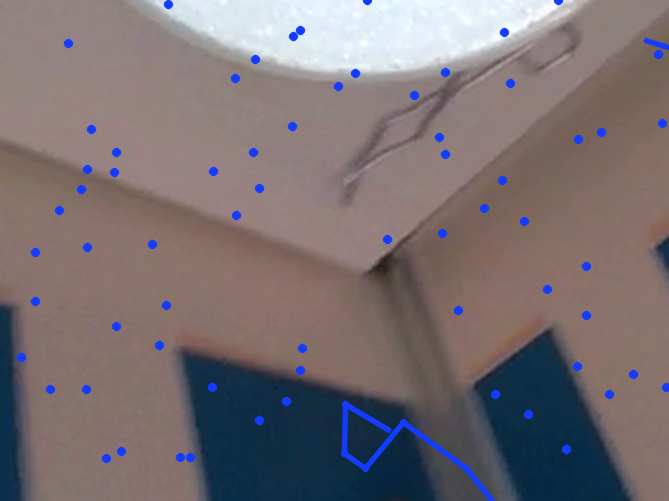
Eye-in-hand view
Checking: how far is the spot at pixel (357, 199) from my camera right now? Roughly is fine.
approximately 0.85 m
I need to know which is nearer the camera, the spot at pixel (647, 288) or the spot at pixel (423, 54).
the spot at pixel (423, 54)
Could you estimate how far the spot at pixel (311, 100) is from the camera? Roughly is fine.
approximately 0.75 m
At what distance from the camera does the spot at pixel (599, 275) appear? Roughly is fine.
approximately 0.82 m
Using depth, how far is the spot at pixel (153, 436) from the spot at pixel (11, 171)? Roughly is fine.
approximately 0.22 m
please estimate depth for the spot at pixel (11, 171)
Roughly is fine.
approximately 0.72 m
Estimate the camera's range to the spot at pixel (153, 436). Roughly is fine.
approximately 0.66 m
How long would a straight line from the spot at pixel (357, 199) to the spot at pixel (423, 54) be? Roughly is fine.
approximately 0.78 m
